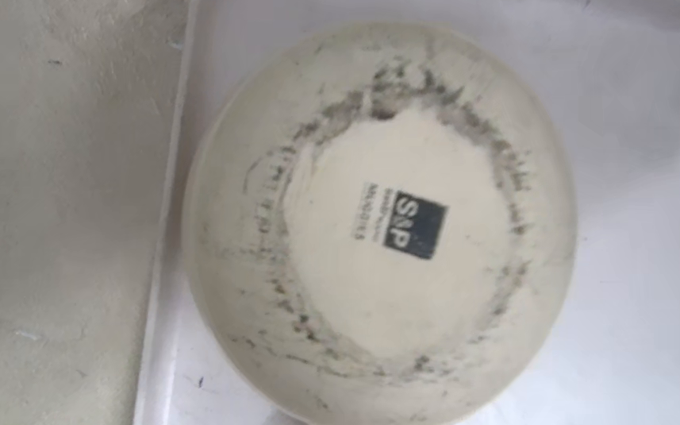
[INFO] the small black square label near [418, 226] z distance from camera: 11 cm.
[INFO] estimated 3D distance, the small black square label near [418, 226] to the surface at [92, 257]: 14 cm.
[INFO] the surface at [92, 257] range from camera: 19 cm.
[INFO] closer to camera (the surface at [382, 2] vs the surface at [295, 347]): The surface at [295, 347].
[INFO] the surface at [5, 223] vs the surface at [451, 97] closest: The surface at [451, 97].
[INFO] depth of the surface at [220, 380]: 19 cm.
